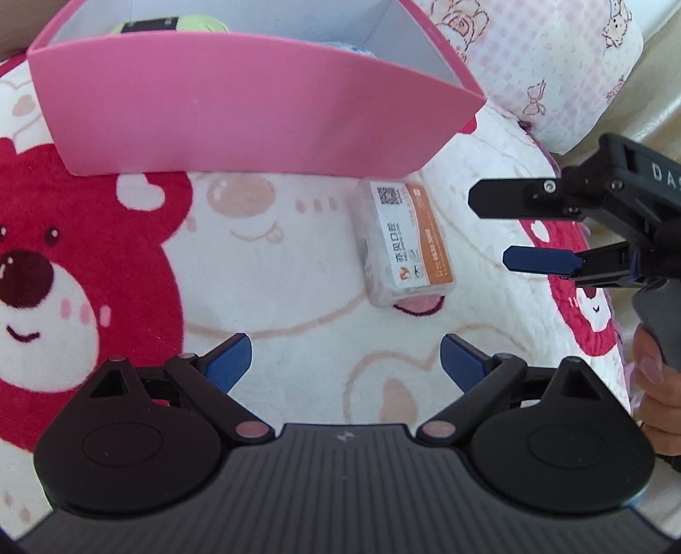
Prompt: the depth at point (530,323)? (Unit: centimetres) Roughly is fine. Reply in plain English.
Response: About 26 cm.

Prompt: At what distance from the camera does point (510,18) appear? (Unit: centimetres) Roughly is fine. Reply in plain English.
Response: Its depth is about 30 cm.

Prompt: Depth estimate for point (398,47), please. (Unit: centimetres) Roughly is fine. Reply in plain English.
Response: Its depth is about 27 cm.

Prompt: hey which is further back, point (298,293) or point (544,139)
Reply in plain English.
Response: That's point (544,139).

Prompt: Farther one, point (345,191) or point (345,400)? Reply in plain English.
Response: Point (345,191) lies farther out.

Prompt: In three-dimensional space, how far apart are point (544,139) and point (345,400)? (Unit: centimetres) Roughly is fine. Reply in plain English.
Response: Estimated: 61 cm.

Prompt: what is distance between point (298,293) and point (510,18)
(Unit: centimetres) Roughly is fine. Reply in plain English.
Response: Just about 46 cm.

